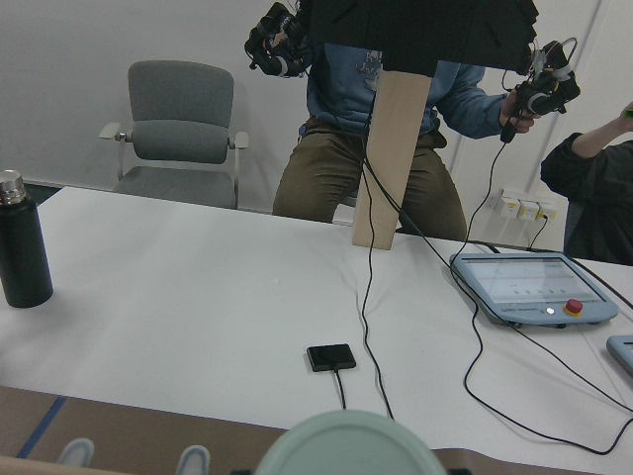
Report the depth value at pixel <295, 310>. Answer in centimetres.
85.4 centimeters
Report the depth value at pixel <11, 160>. Answer in centimetres.
242.0 centimeters
Report the depth value at pixel <479, 266>. Answer in centimetres.
101.9 centimeters
Report the depth value at pixel <133, 271>. Answer in centimetres.
89.0 centimeters
Report the depth value at pixel <98, 408>. Answer in centimetres.
50.6 centimeters
Report the depth value at pixel <607, 162>. Answer in centimetres.
135.6 centimeters
How far back from the lens is pixel <494, 109>? Answer in centimetres.
115.1 centimeters
